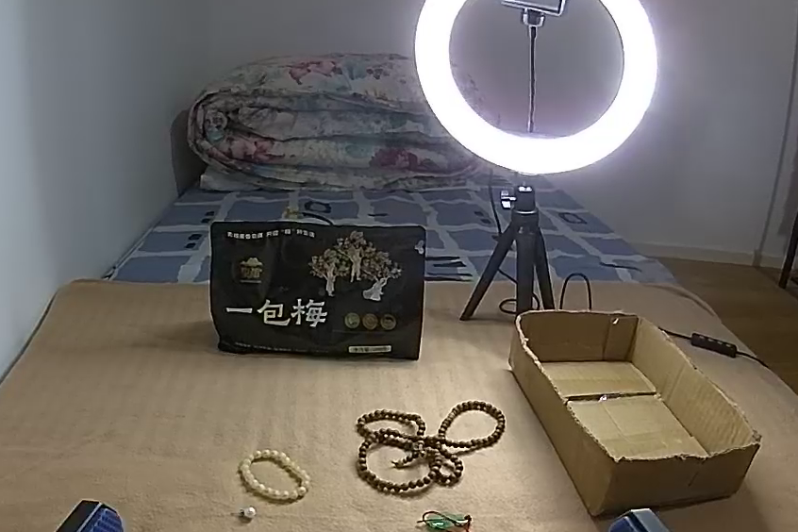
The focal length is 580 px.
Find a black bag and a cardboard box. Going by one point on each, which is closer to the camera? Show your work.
Black bag: at (291, 288), depth ≈ 63.6 cm
Cardboard box: at (638, 423), depth ≈ 54.2 cm
Compare the depths: 54.2 < 63.6
Closer: cardboard box
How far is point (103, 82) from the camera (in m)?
0.850
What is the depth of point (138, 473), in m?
0.471
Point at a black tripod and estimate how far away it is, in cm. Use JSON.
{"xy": [523, 236], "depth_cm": 64.3}
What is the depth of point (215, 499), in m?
0.451
